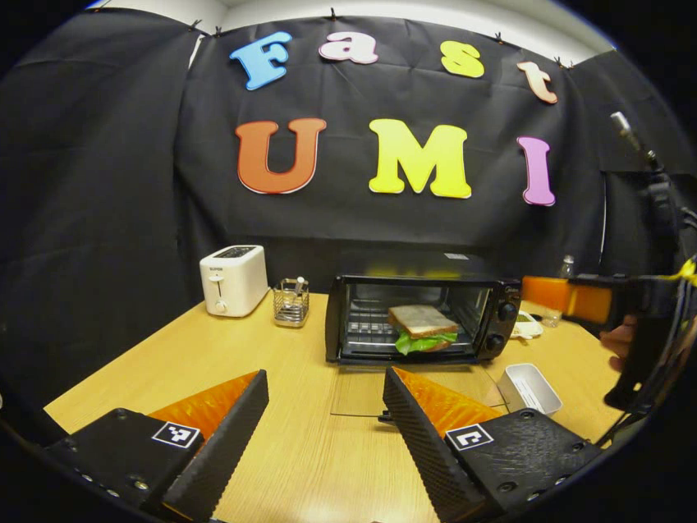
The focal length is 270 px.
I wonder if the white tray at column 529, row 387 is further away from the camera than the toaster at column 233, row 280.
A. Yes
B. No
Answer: B.
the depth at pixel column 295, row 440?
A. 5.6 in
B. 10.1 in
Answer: B.
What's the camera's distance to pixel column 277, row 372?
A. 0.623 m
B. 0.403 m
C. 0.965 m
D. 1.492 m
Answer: B.
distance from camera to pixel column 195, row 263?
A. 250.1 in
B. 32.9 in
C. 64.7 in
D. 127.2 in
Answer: B.
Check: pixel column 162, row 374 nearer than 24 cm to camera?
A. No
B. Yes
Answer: A.
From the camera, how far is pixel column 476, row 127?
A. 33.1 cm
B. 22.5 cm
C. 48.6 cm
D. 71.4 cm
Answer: D.
